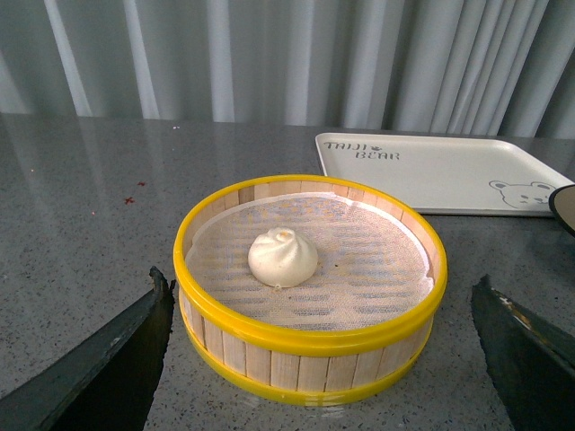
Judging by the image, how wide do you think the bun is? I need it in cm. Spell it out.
Six centimetres.
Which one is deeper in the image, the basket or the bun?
The bun.
